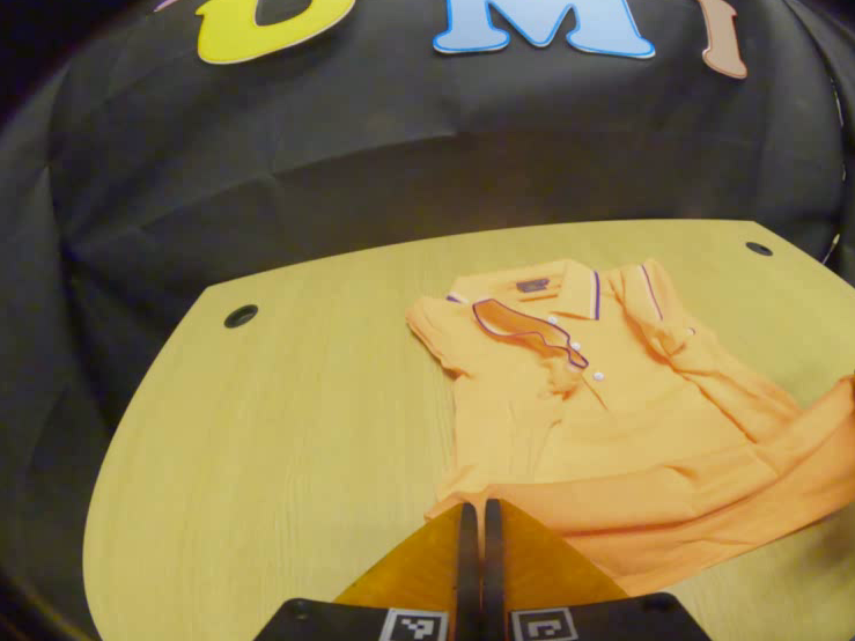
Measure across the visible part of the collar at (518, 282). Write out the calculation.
Real size ≈ 17.4 cm
Endpoints: (463, 276), (599, 291)
Size in the image = √((599 - 463)² + (291 - 276)²) = 137 px
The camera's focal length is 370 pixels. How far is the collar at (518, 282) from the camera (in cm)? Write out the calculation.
Depth = focal length × real size / size in the image = 370 × 17.4 / 137 = 47.0 cm
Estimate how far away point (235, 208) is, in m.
0.516
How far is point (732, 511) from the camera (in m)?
0.189
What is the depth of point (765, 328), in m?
0.367
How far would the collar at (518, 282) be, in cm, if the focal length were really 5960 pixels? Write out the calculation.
Depth = focal length × real size / size in the image = 5960 × 17.4 / 137 = 757.0 cm
